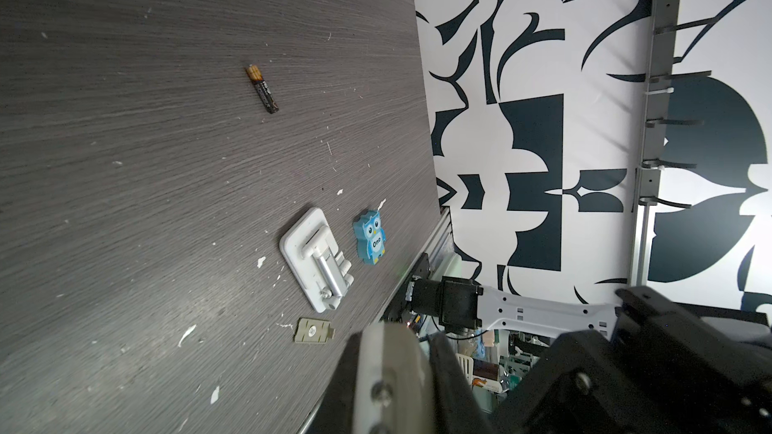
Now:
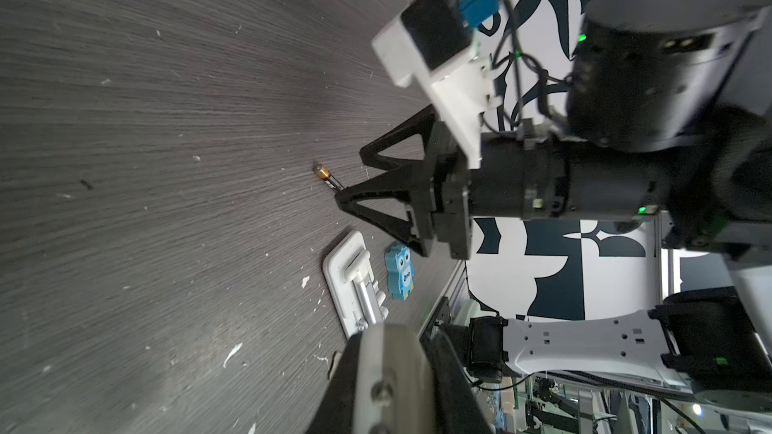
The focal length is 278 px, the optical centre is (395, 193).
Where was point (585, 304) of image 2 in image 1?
[562, 256]
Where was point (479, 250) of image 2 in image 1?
[463, 206]
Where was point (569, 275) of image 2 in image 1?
[549, 228]
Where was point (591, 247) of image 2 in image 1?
[571, 202]
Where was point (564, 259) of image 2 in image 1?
[544, 214]
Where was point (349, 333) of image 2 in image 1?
[313, 301]
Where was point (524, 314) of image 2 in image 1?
[504, 264]
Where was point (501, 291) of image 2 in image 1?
[483, 244]
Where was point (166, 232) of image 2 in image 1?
[95, 239]
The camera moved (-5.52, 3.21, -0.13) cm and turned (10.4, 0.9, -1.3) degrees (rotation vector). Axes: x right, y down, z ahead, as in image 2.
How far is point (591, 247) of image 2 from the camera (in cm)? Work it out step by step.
Match in image 1: (571, 202)
Lens distortion: small
Without the rotation = (571, 202) rotated by (-10.4, -0.9, 1.3) degrees = (568, 257)
Parallax in x = 568 - 591 = -23 px
Pixels from centre = 568 - 395 = 173 px
Depth = (focal length * move right - pixels from centre * move ahead) / parallax = (278 * (-5.52) - 173 * (-0.13)) / (-23) = (-1534.56 - (-22.49)) / (-23) = -1512.07 / (-23) = 65.7 cm
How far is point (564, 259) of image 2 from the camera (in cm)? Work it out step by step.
Match in image 1: (544, 214)
Lens distortion: small
Without the rotation = (544, 214) rotated by (-10.4, -0.9, 1.3) degrees = (542, 269)
Parallax in x = 542 - 564 = -22 px
Pixels from centre = 542 - 395 = 147 px
Depth = (focal length * move right - pixels from centre * move ahead) / parallax = (278 * (-5.52) - 147 * (-0.13)) / (-22) = (-1534.56 - (-19.11)) / (-22) = -1515.45 / (-22) = 68.9 cm
